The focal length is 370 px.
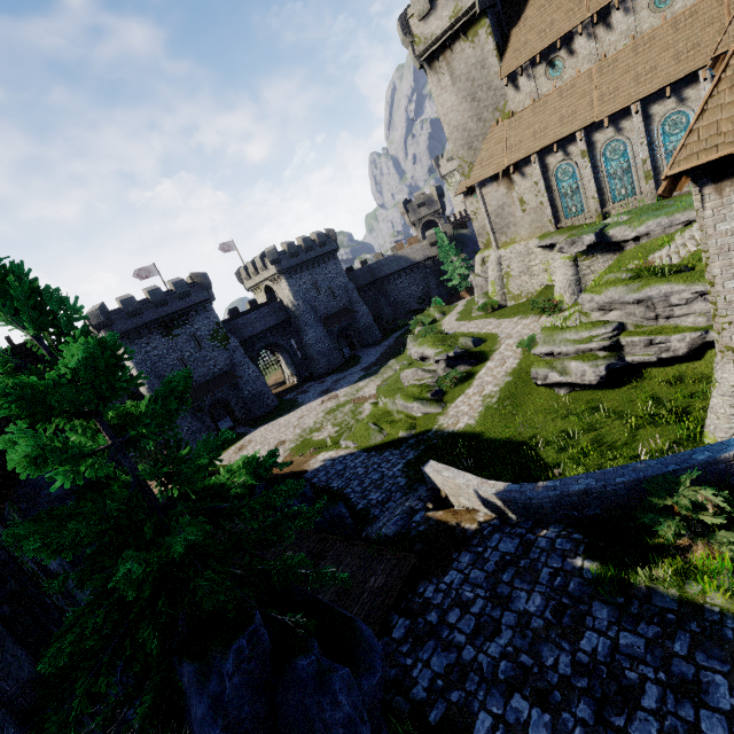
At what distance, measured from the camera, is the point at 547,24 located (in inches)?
989

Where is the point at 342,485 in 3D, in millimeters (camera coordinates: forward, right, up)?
(17203, -1156, -5564)

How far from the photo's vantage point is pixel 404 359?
123ft

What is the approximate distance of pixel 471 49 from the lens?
2839 cm

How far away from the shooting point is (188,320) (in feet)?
129

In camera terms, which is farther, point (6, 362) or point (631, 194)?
point (631, 194)

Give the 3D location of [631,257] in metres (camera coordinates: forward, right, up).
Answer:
(20.98, 15.12, 6.26)

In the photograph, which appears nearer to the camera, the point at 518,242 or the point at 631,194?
the point at 631,194

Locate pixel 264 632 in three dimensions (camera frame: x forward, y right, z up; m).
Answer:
(5.02, -1.40, -3.63)

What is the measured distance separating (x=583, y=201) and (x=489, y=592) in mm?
27461

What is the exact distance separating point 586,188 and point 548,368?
1678cm

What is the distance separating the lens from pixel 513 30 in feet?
89.0

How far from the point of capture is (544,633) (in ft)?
21.0

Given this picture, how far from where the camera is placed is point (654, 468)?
7.81 meters

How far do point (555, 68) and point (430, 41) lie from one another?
405 inches

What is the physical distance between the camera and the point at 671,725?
491 centimetres

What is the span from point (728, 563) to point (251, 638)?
24.5ft

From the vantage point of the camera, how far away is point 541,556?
768 cm

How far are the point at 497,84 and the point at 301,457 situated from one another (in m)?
31.5

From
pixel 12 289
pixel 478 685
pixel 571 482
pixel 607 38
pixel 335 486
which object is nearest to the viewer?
pixel 12 289

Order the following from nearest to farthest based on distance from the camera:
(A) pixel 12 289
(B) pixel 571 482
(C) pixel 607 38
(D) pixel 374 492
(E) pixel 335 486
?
(A) pixel 12 289
(B) pixel 571 482
(D) pixel 374 492
(E) pixel 335 486
(C) pixel 607 38

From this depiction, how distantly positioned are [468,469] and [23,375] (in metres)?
13.5
